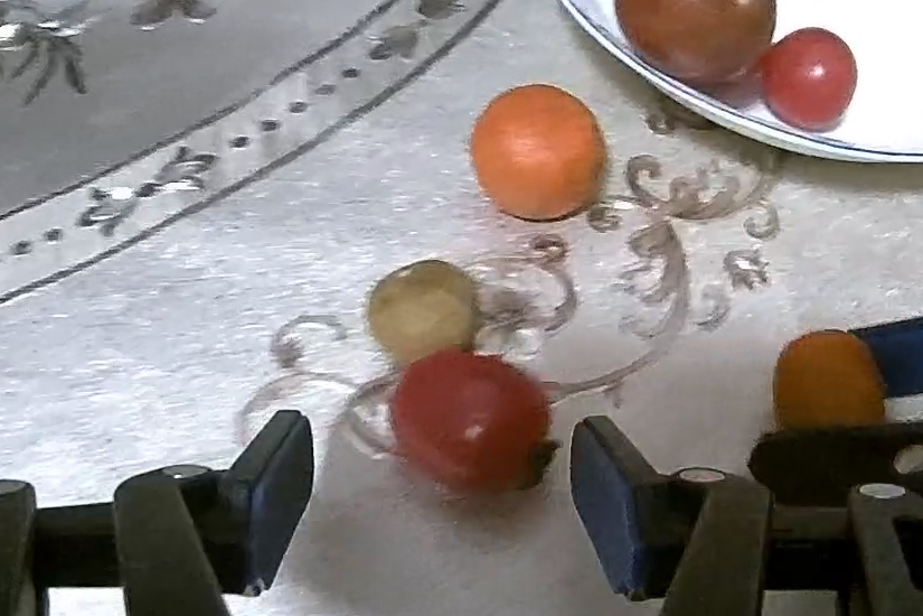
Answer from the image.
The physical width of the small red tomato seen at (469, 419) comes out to 3.2 centimeters.
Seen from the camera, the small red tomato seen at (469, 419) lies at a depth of 16.2 centimeters.
